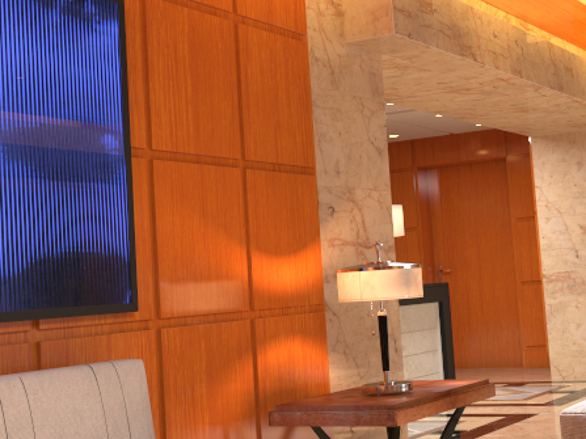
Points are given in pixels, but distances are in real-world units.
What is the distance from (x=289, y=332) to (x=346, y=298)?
1.80ft

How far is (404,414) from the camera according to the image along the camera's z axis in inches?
222

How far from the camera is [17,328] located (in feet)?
15.5

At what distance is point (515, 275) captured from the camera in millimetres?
14653

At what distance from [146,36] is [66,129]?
32.9 inches

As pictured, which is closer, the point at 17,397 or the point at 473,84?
the point at 17,397

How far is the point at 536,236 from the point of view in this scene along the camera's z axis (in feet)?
47.5

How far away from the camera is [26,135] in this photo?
4761 millimetres

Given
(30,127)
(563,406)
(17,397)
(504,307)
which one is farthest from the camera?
(504,307)

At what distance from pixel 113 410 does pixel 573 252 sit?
9.04 meters

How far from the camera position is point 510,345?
15.0 m

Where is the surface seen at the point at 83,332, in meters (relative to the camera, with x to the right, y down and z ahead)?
(-0.90, 0.48, 5.07)

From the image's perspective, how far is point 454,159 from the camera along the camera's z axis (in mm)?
15067

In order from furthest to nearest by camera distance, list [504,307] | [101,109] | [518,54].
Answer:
[504,307]
[518,54]
[101,109]

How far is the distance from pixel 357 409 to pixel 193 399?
79 cm

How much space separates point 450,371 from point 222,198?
21.6ft

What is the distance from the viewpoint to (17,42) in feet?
15.6

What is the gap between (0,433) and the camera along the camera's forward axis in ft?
13.8

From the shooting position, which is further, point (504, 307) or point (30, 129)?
point (504, 307)

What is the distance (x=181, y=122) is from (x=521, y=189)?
9.47 m

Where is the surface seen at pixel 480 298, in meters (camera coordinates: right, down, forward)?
(2.46, 1.03, 15.24)

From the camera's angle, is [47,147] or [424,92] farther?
[424,92]

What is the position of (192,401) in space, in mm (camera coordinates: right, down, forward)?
(-483, 872, 5659)
